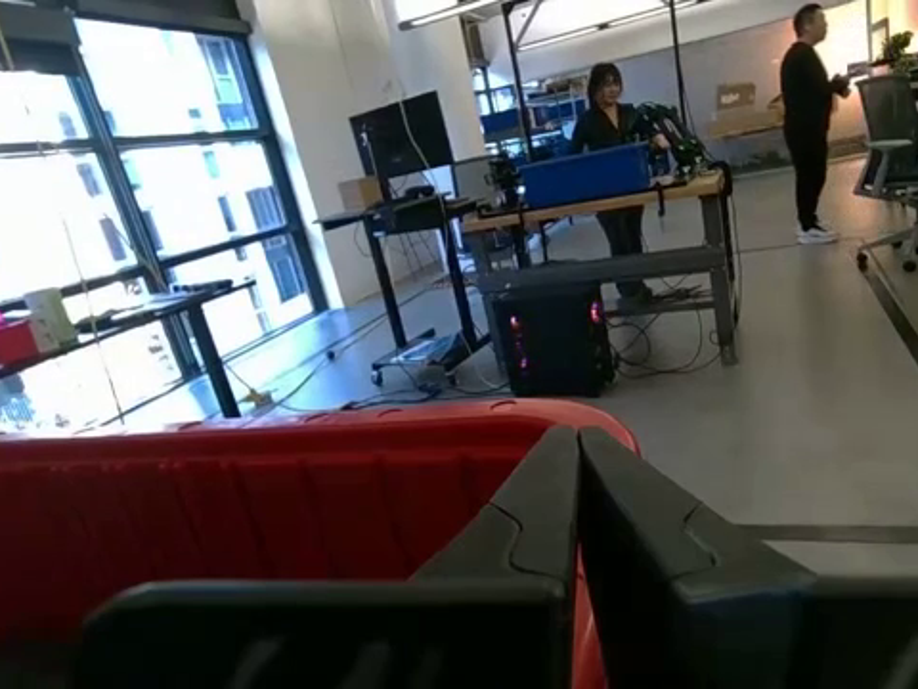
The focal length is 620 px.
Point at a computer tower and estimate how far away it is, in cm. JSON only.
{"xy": [551, 326], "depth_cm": 296.2}
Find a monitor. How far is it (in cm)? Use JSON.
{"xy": [389, 154], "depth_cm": 318.0}
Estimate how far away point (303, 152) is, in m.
4.59
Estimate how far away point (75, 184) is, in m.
3.62
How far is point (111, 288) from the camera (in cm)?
373.6
